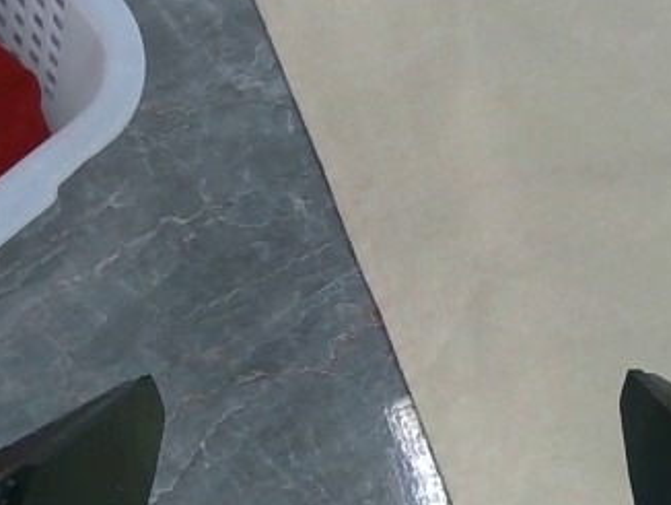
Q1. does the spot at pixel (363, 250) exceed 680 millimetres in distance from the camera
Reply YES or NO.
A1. NO

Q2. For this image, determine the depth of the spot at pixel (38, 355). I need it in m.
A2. The depth is 0.369 metres.

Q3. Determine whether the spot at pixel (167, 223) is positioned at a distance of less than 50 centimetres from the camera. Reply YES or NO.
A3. YES

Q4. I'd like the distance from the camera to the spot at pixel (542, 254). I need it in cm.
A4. Roughly 42.3 centimetres from the viewpoint.

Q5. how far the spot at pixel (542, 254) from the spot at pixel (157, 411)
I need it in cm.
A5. Around 30.7 centimetres.

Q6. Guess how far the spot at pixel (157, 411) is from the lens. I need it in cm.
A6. 15.2 centimetres or so.

